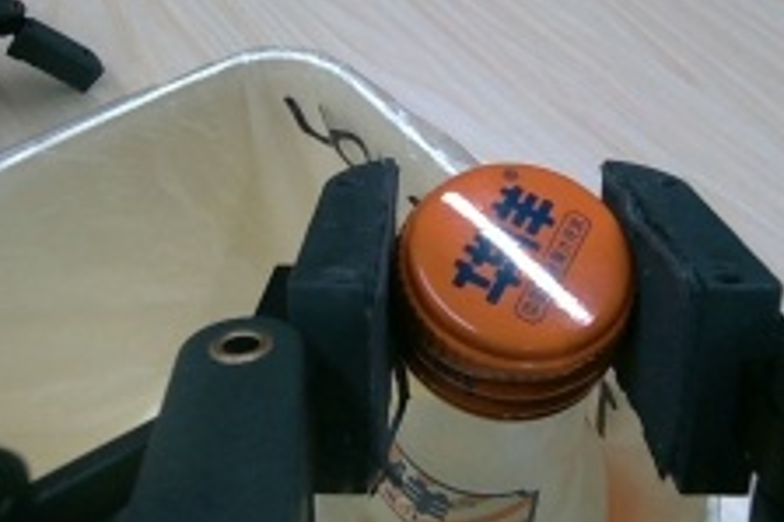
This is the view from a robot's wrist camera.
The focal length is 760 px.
If the fingers spread to 1 centimetre, is the orange cap near (512, 250) too wide for them? Yes
Does the orange cap near (512, 250) need to move down or up in the image so that it reaches the bottle? Down
left or right: which way should the orange cap near (512, 250) move to be centred horizontally in the shot? Left
